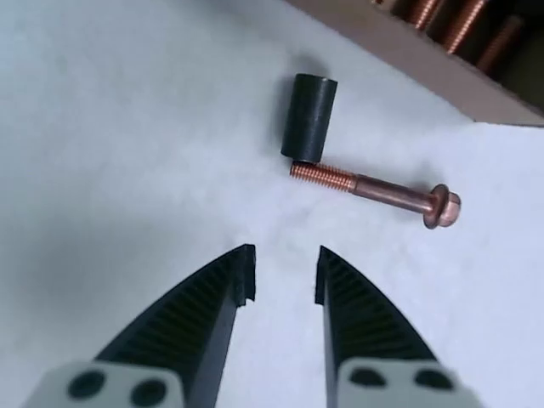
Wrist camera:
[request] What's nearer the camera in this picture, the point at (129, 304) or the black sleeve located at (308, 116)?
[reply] the black sleeve located at (308, 116)
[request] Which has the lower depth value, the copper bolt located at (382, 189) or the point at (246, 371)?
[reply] the copper bolt located at (382, 189)
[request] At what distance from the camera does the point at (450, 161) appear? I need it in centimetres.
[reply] 17.5 cm
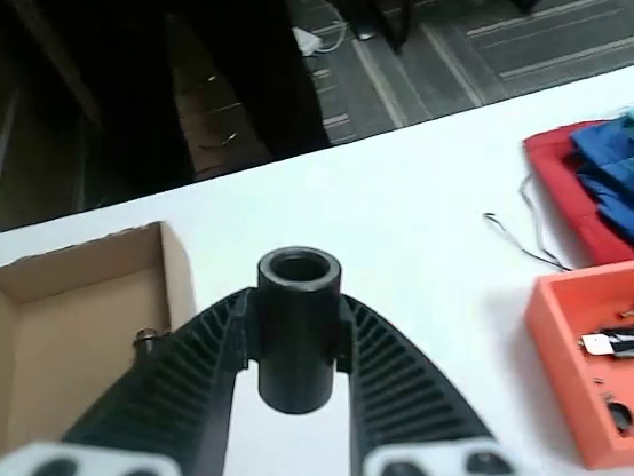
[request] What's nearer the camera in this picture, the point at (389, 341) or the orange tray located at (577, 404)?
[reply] the point at (389, 341)
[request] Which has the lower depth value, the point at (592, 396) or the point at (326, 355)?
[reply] the point at (326, 355)
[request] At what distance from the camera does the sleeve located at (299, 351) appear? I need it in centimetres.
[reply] 13.4 cm
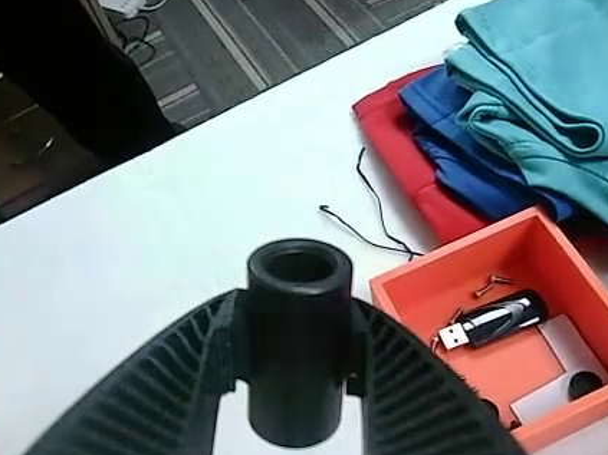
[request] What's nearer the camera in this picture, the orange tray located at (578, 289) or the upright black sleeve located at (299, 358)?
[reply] the upright black sleeve
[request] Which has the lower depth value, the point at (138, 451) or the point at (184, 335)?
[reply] the point at (138, 451)
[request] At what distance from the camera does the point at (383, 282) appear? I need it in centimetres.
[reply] 32.6 cm
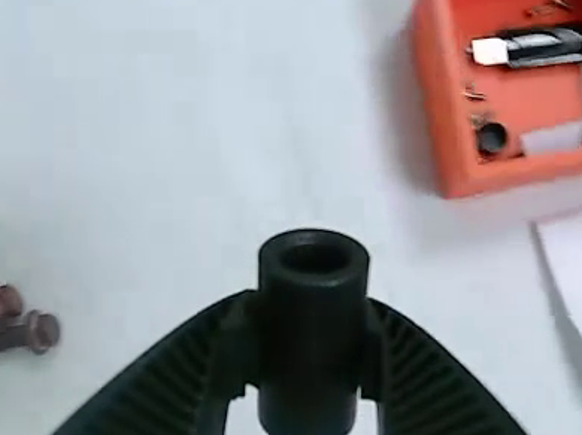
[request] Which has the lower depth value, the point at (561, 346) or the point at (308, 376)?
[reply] the point at (308, 376)
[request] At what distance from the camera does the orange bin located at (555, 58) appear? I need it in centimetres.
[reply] 31.1 cm
